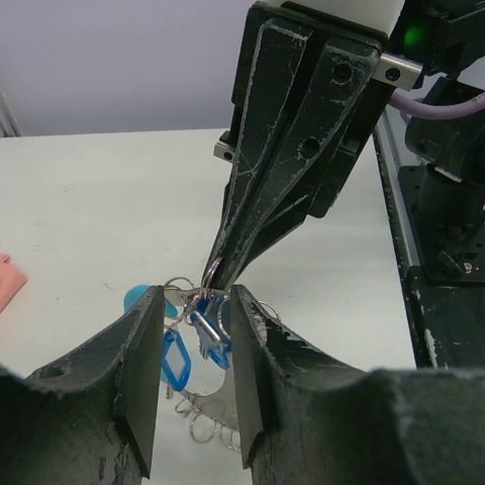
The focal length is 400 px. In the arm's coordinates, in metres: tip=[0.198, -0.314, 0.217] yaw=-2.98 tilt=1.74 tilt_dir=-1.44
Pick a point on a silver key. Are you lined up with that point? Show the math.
Silver key: pixel (211, 328)
Going straight down, the gripper lands at: (251, 479)
Offset right in the picture ≈ -0.001 m
Offset up in the picture ≈ 0.014 m
Picture right, in the arm's axes = (cos(yaw), sin(yaw)) = (cos(-2.98), sin(-2.98)) = (-0.987, -0.161)
Picture up, in the arm's axes = (-sin(yaw), cos(yaw)) = (0.161, -0.987)
Move = offset right × picture right + offset up × picture up = -0.001 × (-0.987, -0.161) + 0.014 × (0.161, -0.987) = (0.003, -0.014) m
Goal = tip + move = (0.198, -0.314) + (0.003, -0.014) = (0.201, -0.328) m
Distance to move = √(0.003² + (-0.014)²) = 0.014 m
Lined up (within 0.02 m)? 0.014 < 0.02, so yes
